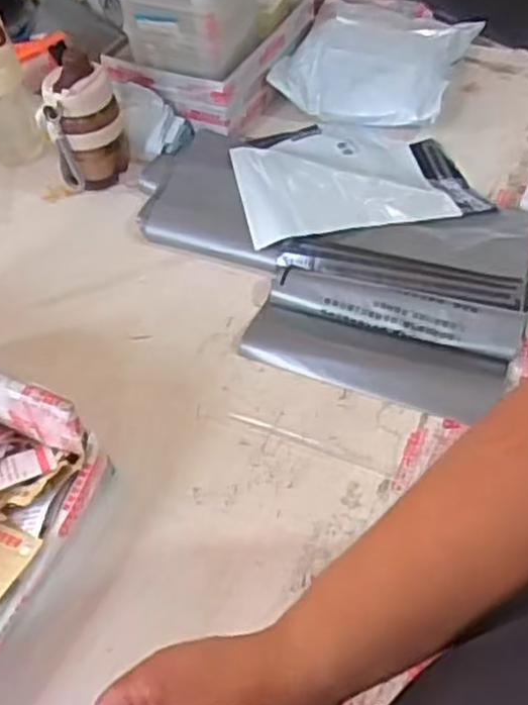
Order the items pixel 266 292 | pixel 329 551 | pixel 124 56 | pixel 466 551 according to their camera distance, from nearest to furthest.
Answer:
pixel 466 551
pixel 329 551
pixel 266 292
pixel 124 56

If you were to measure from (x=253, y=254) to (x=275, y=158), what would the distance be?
6.91 inches

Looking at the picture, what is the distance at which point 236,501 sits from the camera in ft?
2.361

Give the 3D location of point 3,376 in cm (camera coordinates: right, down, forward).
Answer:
(-22.5, 2.0, 65.7)

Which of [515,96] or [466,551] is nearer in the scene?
[466,551]

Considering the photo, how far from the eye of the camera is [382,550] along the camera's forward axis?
418mm

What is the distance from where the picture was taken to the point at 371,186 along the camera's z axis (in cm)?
95.9

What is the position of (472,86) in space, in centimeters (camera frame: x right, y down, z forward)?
(31.2, -39.7, 113.6)

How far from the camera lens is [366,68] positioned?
107.7 cm

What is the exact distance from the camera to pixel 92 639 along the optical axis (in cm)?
64.6

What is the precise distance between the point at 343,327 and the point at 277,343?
0.074 metres

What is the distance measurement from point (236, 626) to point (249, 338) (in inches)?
11.86

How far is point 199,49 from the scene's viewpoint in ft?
3.160

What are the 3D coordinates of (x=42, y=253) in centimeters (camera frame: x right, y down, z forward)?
(-27.5, -12.3, 93.9)

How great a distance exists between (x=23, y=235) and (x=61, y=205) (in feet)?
0.219

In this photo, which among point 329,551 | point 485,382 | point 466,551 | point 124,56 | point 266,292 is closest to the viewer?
point 466,551

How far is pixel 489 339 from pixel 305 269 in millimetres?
213

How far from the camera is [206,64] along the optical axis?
3.236 feet

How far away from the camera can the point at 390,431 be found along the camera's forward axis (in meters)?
0.761

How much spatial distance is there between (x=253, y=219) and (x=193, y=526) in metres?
0.370

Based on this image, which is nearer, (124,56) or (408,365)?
(408,365)

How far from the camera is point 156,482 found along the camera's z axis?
0.737 metres
